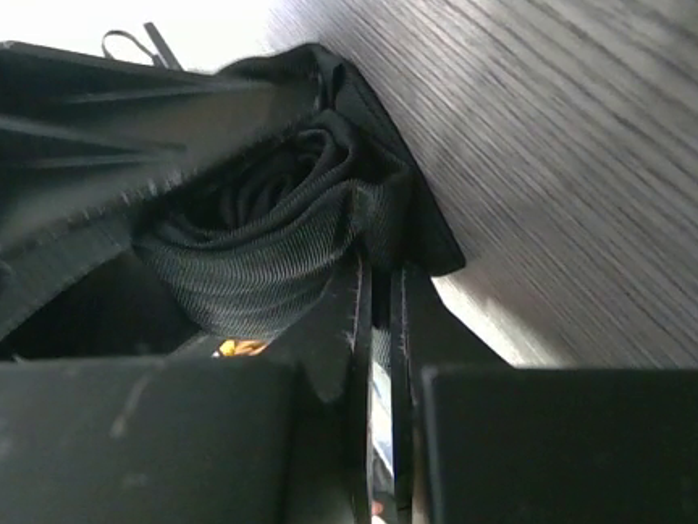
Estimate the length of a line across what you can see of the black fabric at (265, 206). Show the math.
True size ~ 5.9 cm
Opposite edges: (151, 265), (400, 138)
Size in pixels = sqrt((400 - 151)**2 + (265 - 138)**2) = 280 px
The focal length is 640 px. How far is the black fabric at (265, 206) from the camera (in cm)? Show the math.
Distance = focal length * true size / size in pixels = 640 * 5.9 / 280 = 13.5 cm
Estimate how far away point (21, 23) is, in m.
0.76
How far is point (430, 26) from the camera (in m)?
0.10
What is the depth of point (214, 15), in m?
0.27
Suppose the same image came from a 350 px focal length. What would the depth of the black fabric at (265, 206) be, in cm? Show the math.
Distance = focal length * true size / size in pixels = 350 * 5.9 / 280 = 7.4 cm
